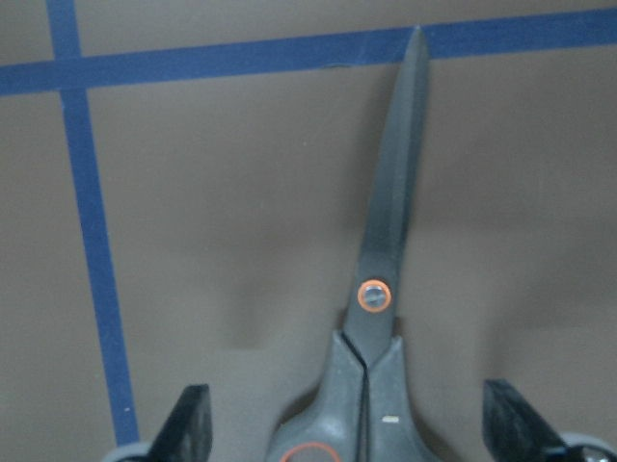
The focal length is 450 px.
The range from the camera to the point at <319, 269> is 15.1 cm.
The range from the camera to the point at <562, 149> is 13.5 cm.
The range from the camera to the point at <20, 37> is 15.0 cm.
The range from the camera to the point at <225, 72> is 14.4 cm.
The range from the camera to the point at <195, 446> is 12.7 cm.
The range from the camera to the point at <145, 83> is 14.7 cm.
